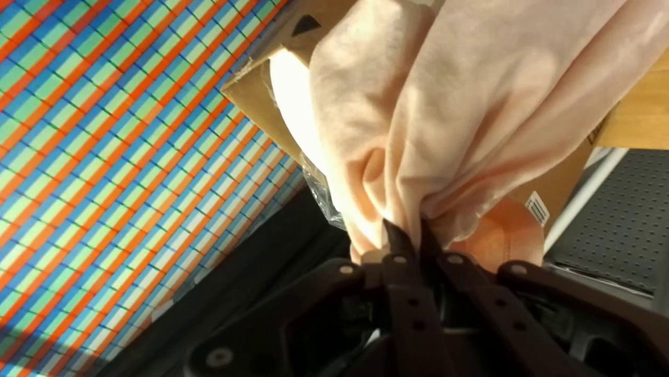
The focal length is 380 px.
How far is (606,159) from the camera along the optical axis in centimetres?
109.1

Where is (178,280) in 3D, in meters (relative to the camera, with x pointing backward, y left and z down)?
(-0.802, 0.330, 0.187)

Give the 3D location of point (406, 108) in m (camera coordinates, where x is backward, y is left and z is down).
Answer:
(-0.142, -0.026, -0.031)

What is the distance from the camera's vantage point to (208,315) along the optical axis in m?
0.74

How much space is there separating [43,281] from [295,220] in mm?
454

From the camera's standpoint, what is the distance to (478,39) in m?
0.13

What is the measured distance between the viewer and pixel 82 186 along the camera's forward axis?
666 mm

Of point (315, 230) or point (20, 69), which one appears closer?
point (20, 69)

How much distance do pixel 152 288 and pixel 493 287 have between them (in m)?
0.81

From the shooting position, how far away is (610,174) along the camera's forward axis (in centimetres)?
117.7

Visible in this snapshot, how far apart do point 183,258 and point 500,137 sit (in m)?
0.78

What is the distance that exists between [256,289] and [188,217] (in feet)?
0.67

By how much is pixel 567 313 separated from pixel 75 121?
0.75 m

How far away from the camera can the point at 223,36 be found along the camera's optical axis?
74.6 cm

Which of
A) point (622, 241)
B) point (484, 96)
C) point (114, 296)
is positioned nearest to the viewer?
point (484, 96)

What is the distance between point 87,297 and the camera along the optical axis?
27.93 inches

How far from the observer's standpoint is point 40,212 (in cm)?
64.0

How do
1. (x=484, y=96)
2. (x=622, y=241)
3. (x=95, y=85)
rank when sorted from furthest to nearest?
(x=622, y=241), (x=95, y=85), (x=484, y=96)

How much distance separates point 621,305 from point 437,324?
0.181 feet

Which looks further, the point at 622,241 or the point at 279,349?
the point at 622,241

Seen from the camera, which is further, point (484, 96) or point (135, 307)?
point (135, 307)

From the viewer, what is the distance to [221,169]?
2.637 feet

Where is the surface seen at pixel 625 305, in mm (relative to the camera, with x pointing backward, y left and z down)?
(-104, -79, 31)
